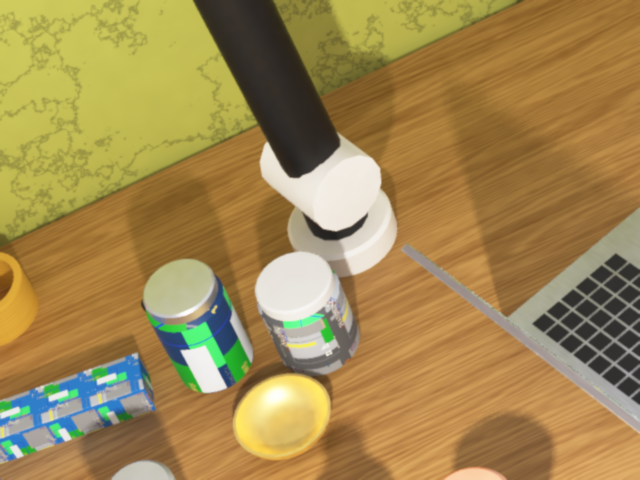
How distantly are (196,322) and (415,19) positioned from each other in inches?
19.58

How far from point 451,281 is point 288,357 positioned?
260 mm

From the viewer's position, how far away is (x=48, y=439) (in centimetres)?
179.1

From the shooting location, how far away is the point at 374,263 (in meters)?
1.835

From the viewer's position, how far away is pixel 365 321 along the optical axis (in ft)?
5.892

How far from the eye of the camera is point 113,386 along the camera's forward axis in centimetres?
177.8

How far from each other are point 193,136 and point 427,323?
39.6 centimetres

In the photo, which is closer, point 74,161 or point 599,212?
point 599,212

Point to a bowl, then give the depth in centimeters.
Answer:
(282,416), 174.1 centimeters

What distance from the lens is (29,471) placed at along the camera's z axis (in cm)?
178.6

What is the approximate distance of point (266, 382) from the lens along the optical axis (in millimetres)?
1744

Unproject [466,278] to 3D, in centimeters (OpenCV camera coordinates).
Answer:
(14.5, 3.8, 179.7)

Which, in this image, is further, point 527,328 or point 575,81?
point 575,81

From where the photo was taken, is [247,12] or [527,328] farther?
[527,328]

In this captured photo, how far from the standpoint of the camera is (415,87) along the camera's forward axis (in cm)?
199.6

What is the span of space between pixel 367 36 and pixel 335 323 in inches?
16.50

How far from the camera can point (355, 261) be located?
1822 mm

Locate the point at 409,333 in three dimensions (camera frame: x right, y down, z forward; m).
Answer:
(0.087, 0.091, 1.771)
